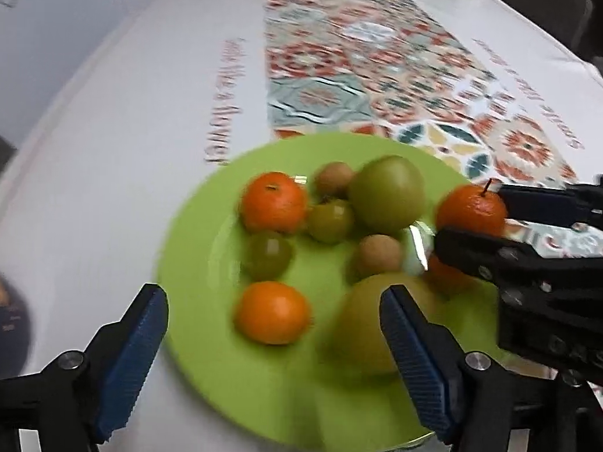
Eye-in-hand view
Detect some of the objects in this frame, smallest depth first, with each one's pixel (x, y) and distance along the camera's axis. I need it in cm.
- green pear: [357, 338], 14.8 cm
- brown longan: [375, 254], 19.1 cm
- green pear: [387, 195], 19.8 cm
- brown longan: [333, 180], 23.3 cm

